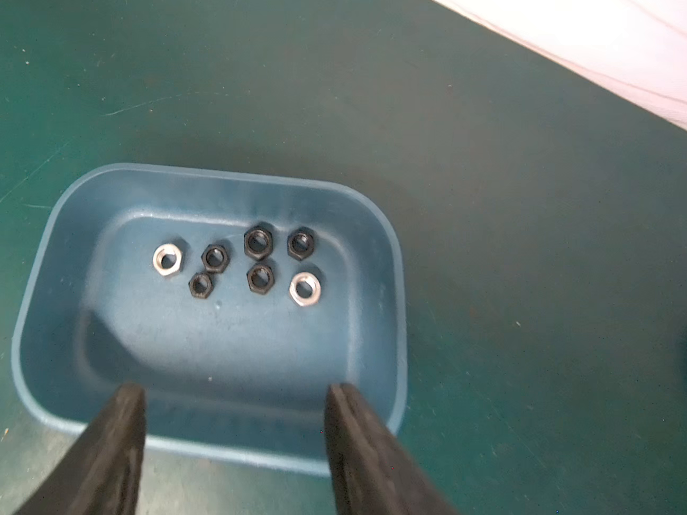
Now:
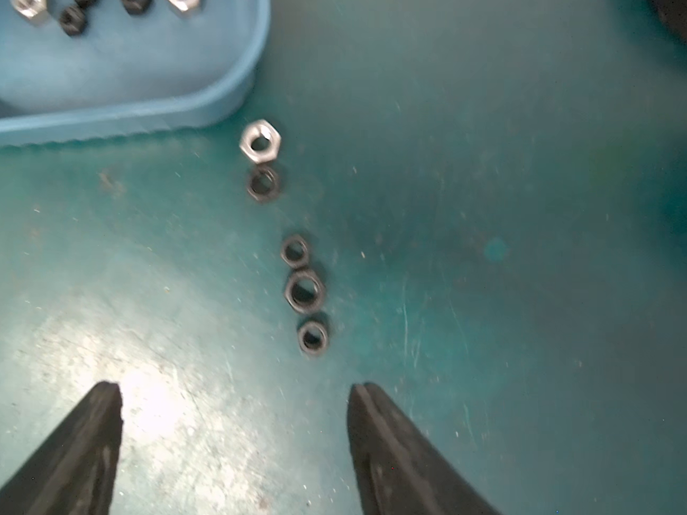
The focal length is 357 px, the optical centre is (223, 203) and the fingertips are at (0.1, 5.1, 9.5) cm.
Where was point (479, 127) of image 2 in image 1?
[571, 498]
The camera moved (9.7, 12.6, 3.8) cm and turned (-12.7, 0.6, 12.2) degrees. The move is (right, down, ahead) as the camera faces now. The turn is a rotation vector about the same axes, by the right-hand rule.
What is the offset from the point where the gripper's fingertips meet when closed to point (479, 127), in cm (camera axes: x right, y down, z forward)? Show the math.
In image 1: (571, 498)
Lens distortion: small, but non-square pixels can throw off triangulation
Depth ≈ 23.3 cm
Right of the camera ≈ 16.7 cm
Down from the camera ≈ -4.6 cm
Offset = (right, down, depth) - fingertips = (16.7, -4.6, 23.3) - (0.1, 5.1, 9.5) = (16.6, -9.7, 13.8) cm
Between the fingers? no
